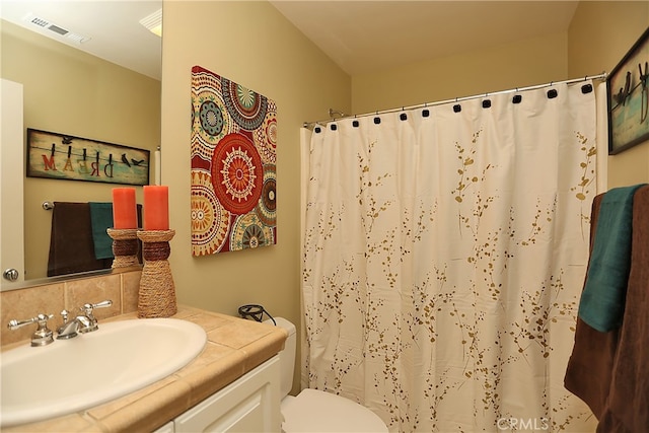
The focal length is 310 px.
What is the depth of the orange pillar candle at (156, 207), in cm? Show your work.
Opposite edges: (156, 185), (156, 231)
Physical size ≈ 15.1 cm
Apparent size = 231 - 185 = 46 px
Depth = focal length · physical size / apparent size = 310 · 15.1 / 46 = 101.8 cm
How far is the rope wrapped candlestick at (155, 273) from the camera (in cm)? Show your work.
Opposite edges: (155, 230), (157, 317)
Physical size ≈ 28.7 cm
Apparent size = √((157 - 155)² + (317 - 230)²) = 87 px
Depth = focal length · physical size / apparent size = 310 · 28.7 / 87 = 102.3 cm
